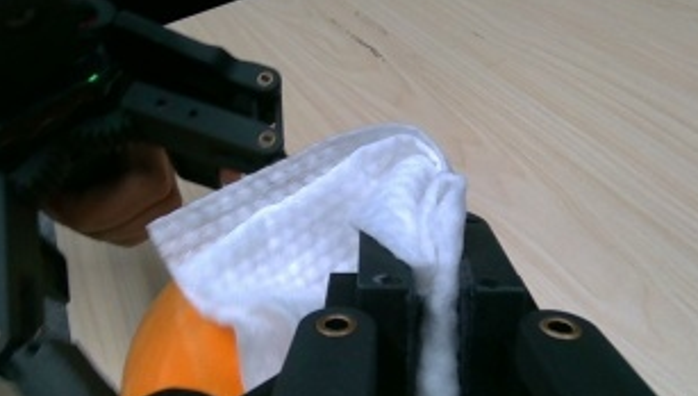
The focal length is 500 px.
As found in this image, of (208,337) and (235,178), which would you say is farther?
(235,178)

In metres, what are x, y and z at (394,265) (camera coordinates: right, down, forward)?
(0.008, 0.011, 0.083)

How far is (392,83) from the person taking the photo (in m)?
0.374

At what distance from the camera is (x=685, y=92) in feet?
1.040

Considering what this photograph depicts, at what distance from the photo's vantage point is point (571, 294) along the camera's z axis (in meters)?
0.227

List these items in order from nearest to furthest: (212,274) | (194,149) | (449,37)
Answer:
1. (212,274)
2. (194,149)
3. (449,37)

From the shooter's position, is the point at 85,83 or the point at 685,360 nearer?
the point at 85,83

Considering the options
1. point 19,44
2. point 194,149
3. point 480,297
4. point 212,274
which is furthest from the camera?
point 194,149

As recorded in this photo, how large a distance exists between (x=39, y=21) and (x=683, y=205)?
288 millimetres

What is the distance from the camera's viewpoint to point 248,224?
0.347 ft

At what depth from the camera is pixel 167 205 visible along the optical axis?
0.642 feet

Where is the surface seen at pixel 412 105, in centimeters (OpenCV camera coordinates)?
(4.5, -6.5, 35.0)

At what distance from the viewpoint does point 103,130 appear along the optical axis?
14.6 centimetres

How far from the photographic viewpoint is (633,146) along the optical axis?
290 millimetres

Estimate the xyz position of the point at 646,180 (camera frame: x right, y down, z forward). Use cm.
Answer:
(16.7, -1.0, 26.9)

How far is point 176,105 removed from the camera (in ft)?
0.484

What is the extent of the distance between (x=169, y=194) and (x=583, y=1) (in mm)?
392

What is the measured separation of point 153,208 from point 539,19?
13.97 inches

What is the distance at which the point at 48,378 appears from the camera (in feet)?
0.381

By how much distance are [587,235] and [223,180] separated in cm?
18.4

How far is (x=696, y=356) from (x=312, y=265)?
0.608 ft

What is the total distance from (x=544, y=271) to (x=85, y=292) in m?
0.243

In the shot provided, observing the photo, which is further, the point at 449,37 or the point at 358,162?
the point at 449,37
